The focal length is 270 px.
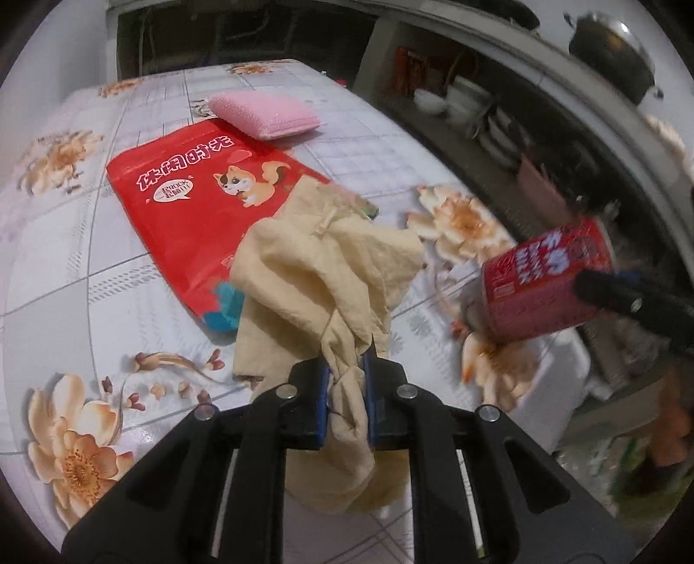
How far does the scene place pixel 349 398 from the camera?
8.2cm

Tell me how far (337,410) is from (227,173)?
18.7cm

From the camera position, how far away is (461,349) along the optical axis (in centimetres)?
15.7

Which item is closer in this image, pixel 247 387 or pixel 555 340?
pixel 247 387

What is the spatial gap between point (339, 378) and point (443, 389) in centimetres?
8.1

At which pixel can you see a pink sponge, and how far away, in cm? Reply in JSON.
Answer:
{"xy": [264, 115], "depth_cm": 19.6}

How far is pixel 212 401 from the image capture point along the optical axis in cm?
10.2

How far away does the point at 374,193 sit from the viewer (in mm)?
220

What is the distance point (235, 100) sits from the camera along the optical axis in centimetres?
19.4

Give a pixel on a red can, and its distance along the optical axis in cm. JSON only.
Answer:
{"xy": [541, 282], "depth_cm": 12.3}

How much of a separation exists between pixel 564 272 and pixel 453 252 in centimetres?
10.1

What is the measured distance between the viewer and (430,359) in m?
0.147

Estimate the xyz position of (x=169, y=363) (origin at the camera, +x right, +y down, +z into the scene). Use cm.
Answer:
(-8.8, 4.3, 10.4)

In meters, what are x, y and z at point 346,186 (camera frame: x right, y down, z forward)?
(-0.002, -0.075, 0.215)

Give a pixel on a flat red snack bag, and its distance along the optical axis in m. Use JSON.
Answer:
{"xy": [195, 195], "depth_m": 0.163}

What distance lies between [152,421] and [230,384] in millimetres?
47

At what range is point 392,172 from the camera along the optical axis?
0.819 feet

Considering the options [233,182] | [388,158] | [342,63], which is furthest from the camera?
[342,63]

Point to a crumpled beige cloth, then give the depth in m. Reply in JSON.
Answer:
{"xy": [321, 277], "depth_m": 0.099}

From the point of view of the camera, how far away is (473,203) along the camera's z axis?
26.0cm

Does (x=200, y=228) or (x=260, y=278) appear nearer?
(x=260, y=278)

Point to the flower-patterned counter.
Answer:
(87, 269)
